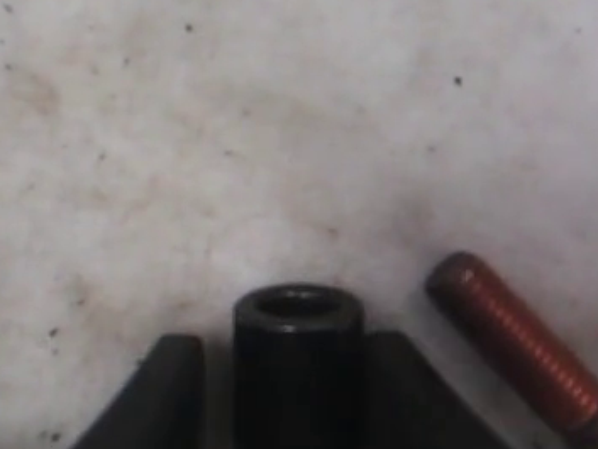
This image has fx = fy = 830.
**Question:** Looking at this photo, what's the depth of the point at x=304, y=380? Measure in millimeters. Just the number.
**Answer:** 107

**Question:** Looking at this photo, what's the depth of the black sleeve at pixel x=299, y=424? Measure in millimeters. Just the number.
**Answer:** 109

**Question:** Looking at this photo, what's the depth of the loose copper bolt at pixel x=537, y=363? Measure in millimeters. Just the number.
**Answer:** 116

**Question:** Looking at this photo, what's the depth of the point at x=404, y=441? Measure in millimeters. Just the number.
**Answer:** 94

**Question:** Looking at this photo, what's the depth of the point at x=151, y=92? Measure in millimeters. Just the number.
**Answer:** 115

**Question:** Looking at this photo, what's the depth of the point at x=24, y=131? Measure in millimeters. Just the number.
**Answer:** 116

